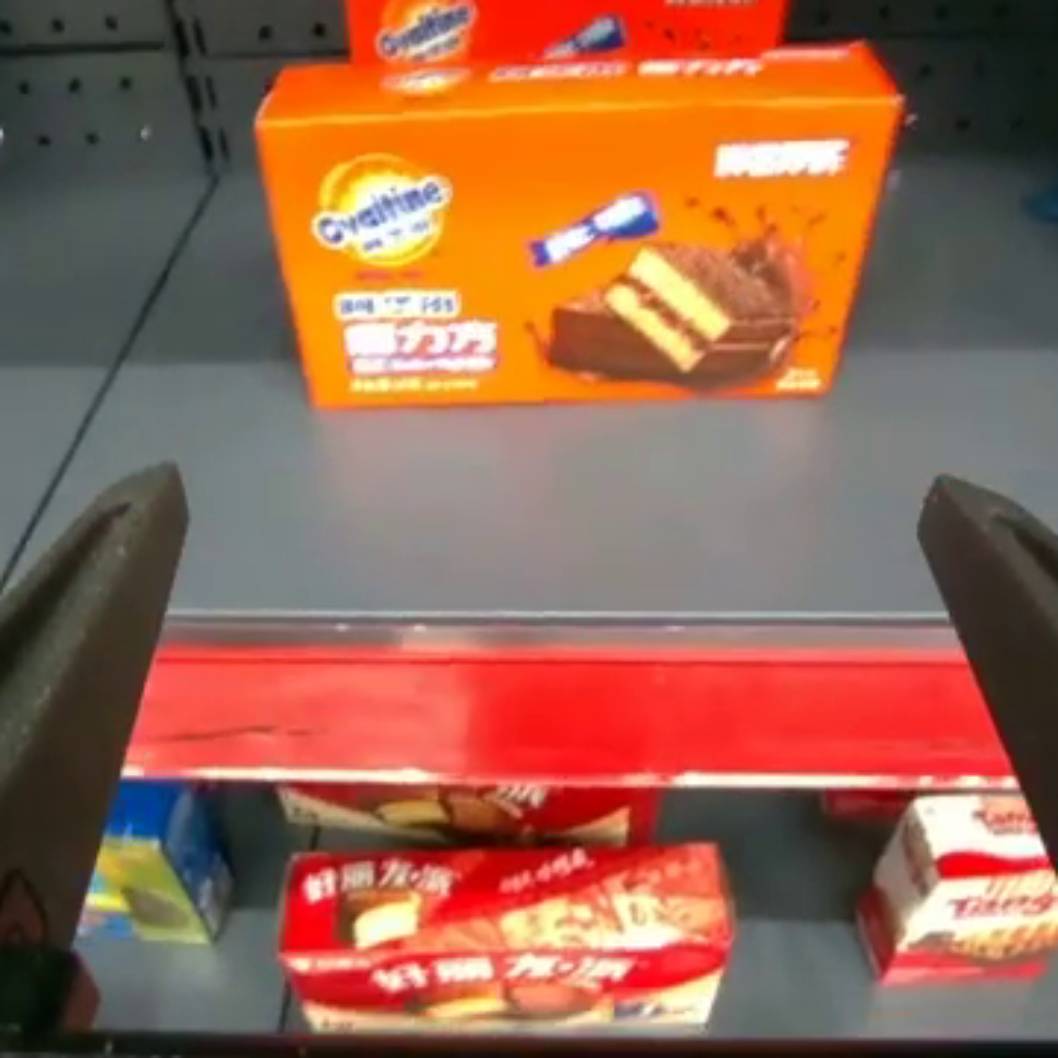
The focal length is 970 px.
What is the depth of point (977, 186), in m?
0.41
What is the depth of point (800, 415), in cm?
30.8
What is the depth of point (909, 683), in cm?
24.7
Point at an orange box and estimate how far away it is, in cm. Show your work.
Pixel: (571, 230)
Endpoints: (279, 240), (872, 217)
Apparent size = √((872 - 279)² + (240 - 217)²) = 593 px
Actual size ≈ 16.6 cm
Depth = focal length · actual size / apparent size = 970 · 16.6 / 593 = 27.2 cm
